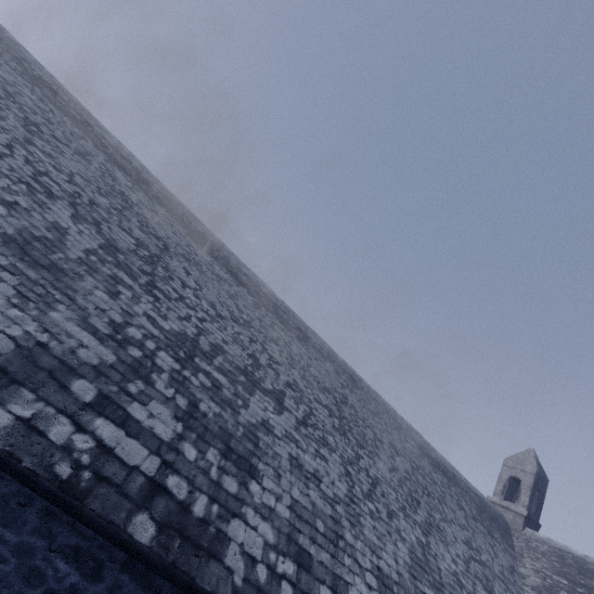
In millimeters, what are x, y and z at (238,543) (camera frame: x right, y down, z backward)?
(-851, 3617, -4359)

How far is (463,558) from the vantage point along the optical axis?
9.01 metres

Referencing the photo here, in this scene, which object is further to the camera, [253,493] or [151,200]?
[151,200]

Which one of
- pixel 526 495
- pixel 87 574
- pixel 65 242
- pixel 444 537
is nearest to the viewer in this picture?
pixel 87 574

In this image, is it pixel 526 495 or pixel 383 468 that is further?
pixel 526 495

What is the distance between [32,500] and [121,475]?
86 cm

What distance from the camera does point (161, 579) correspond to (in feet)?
12.1

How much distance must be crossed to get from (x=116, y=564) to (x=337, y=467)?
5.04 m

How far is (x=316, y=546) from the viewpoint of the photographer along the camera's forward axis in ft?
17.5

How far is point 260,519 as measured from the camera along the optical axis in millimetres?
4867

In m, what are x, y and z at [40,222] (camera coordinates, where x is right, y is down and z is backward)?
(-4.91, -1.43, -5.68)

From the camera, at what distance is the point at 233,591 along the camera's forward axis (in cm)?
388

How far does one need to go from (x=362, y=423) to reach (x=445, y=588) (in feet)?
14.1

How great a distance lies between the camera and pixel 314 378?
9883 mm

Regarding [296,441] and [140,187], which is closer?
[296,441]

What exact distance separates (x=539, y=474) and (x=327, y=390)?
14.3m

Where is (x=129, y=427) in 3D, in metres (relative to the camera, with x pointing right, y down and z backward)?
(-2.42, 1.88, -4.29)

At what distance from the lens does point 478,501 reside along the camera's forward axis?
13.6 m

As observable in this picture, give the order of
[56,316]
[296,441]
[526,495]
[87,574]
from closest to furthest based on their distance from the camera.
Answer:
[87,574], [56,316], [296,441], [526,495]

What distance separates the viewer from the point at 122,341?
5.21 meters

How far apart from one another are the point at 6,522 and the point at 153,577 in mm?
1767

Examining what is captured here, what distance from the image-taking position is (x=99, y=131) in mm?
10211

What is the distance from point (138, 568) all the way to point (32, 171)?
771cm
